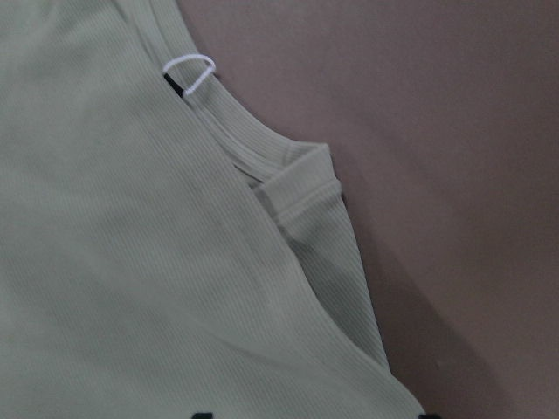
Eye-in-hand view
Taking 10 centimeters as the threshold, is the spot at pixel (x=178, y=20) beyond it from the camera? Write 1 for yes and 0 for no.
1
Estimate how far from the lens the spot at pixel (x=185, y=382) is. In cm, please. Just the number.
20.8
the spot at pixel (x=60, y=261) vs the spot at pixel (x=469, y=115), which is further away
spot at pixel (x=60, y=261)
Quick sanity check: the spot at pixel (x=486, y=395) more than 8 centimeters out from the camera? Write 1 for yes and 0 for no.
1
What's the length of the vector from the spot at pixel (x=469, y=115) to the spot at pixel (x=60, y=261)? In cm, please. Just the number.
23.0
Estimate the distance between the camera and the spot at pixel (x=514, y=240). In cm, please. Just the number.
18.6
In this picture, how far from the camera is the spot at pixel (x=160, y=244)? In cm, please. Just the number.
21.3
